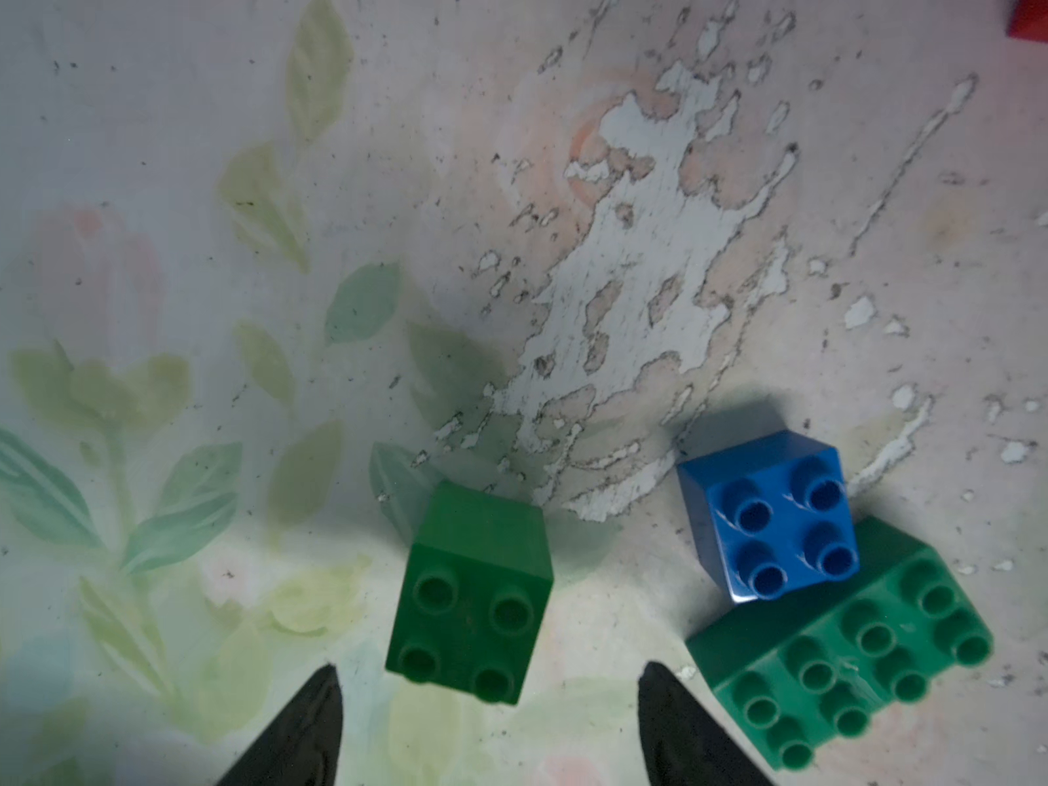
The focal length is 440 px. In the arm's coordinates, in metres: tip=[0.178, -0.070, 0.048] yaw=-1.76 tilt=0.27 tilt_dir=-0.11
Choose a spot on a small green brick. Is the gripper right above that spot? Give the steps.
Small green brick: pixel (469, 599)
Where the gripper would land: (490, 661)
Error right in the picture ≈ -0.004 m
Error up in the picture ≈ 0.012 m
Picture right, in the arm's axes = (cos(yaw), sin(yaw)) = (cos(-1.76), sin(-1.76)) = (-0.188, -0.982)
Picture up, in the arm's axes = (-sin(yaw), cos(yaw)) = (0.982, -0.188)
Move = error right · picture right + error up · picture up = -0.004 · (-0.188, -0.982) + 0.012 · (0.982, -0.188) = (0.013, 0.002) m
Target = tip + move = (0.178, -0.070) + (0.013, 0.002) = (0.191, -0.068) m
Distance to move = √(0.013² + 0.002²) = 0.013 m
Lined up (within 0.02 m)? 0.013 < 0.02, so yes
